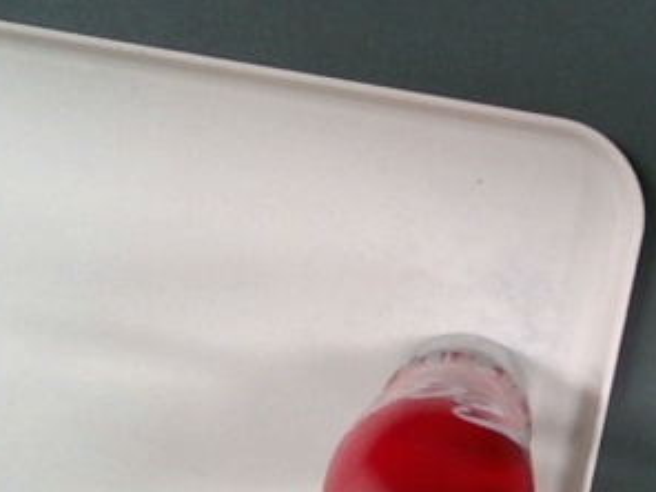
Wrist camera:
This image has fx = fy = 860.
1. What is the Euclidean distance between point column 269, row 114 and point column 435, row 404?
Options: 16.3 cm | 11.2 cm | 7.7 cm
16.3 cm
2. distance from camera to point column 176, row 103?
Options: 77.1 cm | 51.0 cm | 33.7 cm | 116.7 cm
33.7 cm
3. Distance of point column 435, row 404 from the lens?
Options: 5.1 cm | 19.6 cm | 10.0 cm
19.6 cm
